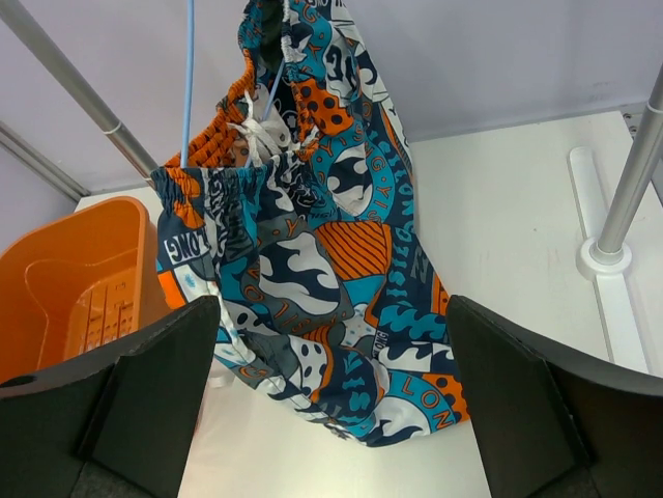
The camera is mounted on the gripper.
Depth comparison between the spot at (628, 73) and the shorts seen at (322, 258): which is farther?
Between the spot at (628, 73) and the shorts seen at (322, 258), the greater distance from the camera belongs to the spot at (628, 73).
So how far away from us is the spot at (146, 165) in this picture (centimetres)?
The z-distance from the camera to the spot at (146, 165) is 45.0 centimetres.
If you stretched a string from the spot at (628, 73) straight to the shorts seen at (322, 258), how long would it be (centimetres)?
Measured point to point, the spot at (628, 73) and the shorts seen at (322, 258) are 56.5 centimetres apart.
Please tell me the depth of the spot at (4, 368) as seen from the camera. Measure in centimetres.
The spot at (4, 368) sits 57.4 centimetres from the camera.
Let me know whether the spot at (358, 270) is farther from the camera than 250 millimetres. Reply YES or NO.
YES.
